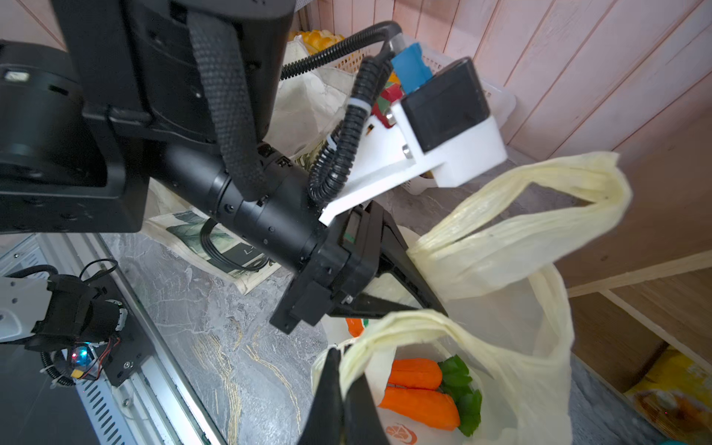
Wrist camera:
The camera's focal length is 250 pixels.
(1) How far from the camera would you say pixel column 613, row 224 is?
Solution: Around 10 cm.
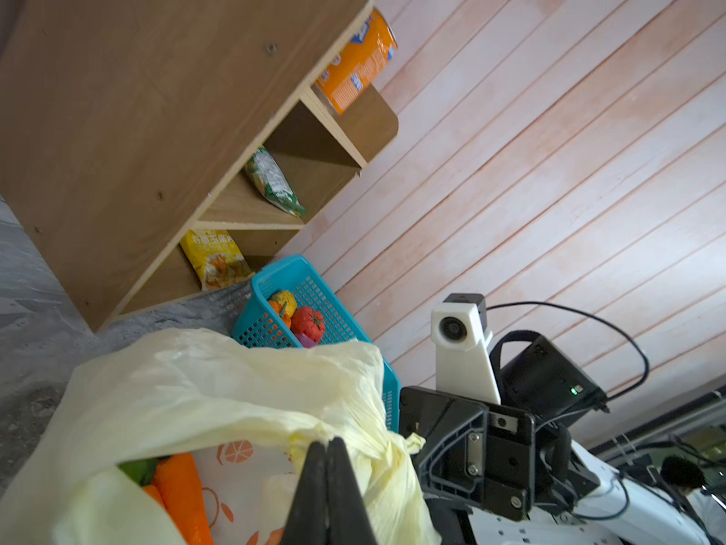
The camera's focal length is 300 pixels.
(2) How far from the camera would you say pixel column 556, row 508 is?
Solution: Around 32 cm.
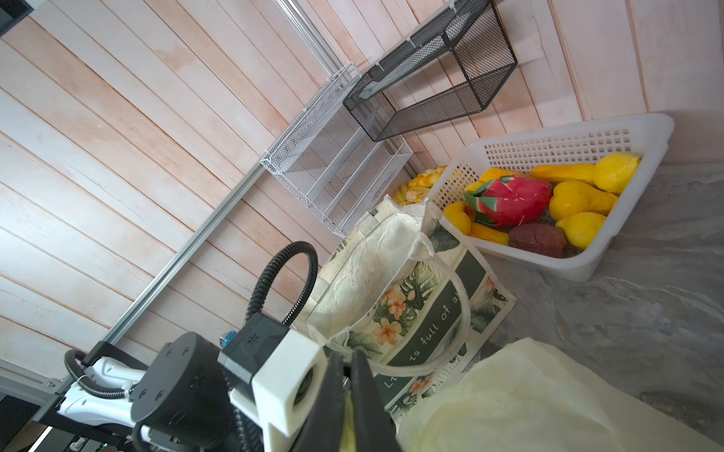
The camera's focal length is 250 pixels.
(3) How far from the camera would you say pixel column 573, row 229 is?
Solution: Around 38 cm.
